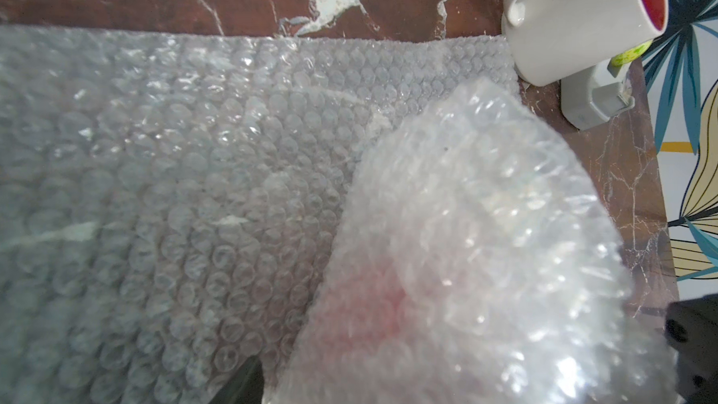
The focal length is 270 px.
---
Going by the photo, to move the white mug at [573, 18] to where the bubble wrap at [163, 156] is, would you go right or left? Left
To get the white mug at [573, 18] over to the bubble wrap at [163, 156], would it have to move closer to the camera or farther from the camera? Closer
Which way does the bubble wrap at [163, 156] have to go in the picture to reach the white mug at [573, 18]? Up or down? Up
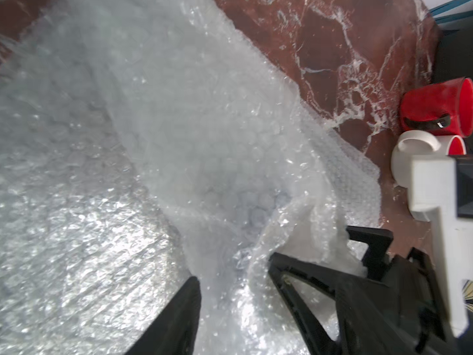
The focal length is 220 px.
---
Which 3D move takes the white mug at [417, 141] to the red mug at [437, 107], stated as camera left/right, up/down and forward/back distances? 2.7 cm to the right, 4.9 cm up, 0.4 cm back
